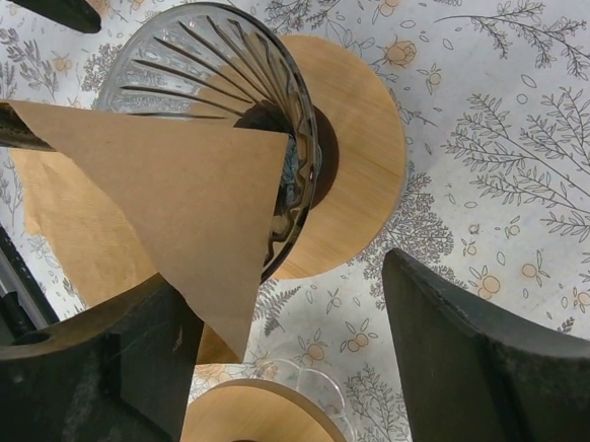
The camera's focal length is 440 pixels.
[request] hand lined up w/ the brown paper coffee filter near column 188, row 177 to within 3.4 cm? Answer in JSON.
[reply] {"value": false}
